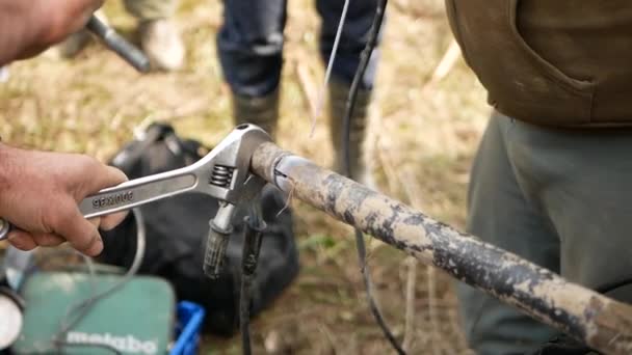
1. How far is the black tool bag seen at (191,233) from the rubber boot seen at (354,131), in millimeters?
520
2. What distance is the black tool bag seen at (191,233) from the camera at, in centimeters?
275.4
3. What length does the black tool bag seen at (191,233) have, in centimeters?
48.0
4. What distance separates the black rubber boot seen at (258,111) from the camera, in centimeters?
287.4
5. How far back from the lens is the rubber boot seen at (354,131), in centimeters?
302.2
